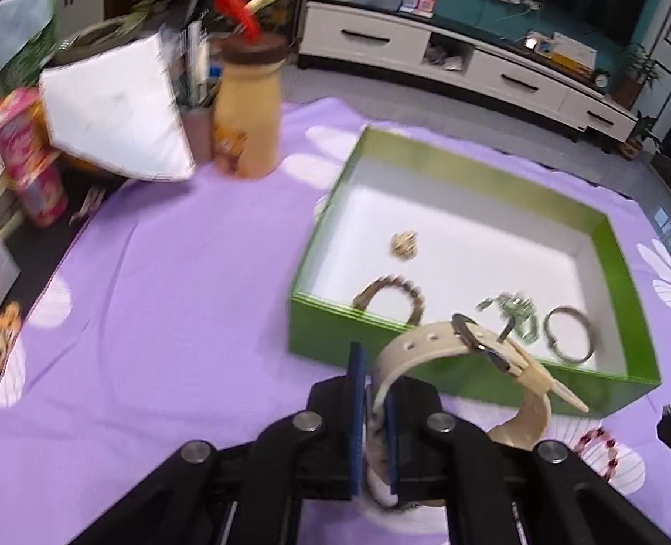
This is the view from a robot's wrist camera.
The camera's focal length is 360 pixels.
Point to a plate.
Not visible

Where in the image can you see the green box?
column 630, row 299

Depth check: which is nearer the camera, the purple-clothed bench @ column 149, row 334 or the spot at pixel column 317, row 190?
The purple-clothed bench @ column 149, row 334

